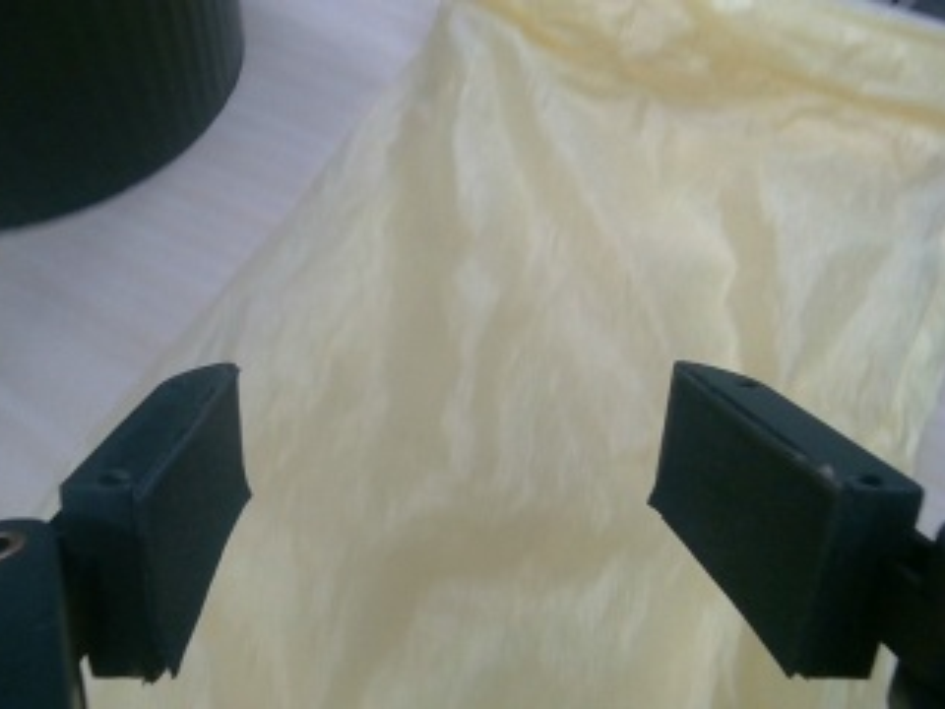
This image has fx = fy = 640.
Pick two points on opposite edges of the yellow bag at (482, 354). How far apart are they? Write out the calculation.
True span ≈ 25.9 cm
Endpoints: (172, 354), (943, 354)
Span in the image = 943 − 172 = 771 px
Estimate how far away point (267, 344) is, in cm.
20.8
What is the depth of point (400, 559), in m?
0.178
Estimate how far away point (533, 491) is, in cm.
18.8
